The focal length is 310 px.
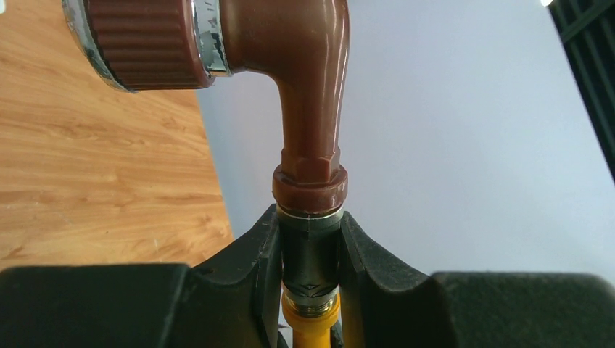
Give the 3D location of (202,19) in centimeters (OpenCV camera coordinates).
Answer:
(-2.7, -3.9, 7.7)

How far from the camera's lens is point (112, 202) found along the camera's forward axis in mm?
478

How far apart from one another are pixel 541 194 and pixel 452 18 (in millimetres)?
506

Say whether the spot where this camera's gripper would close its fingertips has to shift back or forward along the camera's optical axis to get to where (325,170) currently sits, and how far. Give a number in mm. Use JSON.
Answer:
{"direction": "back", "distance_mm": 46}

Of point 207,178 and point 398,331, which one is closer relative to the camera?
point 398,331

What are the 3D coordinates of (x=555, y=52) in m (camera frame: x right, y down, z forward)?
(0.606, -0.311, 0.771)

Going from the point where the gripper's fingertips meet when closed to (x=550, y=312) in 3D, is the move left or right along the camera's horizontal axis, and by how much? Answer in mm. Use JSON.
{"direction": "right", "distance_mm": 25}

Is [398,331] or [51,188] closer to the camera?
[398,331]

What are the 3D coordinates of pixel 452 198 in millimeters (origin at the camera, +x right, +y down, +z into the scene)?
(360, 55, 803)

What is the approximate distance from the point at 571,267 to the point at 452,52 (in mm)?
607

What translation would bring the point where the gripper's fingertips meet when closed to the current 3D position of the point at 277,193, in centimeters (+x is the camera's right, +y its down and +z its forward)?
(-1.2, -1.3, -4.1)

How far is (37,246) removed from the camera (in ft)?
1.170

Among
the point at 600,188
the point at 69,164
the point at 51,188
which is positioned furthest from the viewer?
the point at 600,188

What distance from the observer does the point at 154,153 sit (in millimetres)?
617

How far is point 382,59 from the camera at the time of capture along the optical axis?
33.57 inches

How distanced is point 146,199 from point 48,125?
18.5cm

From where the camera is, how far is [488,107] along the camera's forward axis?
2.610ft

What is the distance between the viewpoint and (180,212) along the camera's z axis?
63.9 centimetres

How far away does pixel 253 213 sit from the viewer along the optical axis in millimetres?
905

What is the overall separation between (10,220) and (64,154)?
0.384 feet

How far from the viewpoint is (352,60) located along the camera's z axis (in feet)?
2.847

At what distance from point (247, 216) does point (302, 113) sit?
84.6 cm

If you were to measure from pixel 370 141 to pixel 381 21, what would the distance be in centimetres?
33.5

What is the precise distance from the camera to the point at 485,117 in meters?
0.796

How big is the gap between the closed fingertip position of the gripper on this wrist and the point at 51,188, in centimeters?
41.1

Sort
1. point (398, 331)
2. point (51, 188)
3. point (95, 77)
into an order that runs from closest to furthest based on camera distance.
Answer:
point (398, 331) < point (51, 188) < point (95, 77)

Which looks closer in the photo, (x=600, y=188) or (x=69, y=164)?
(x=69, y=164)
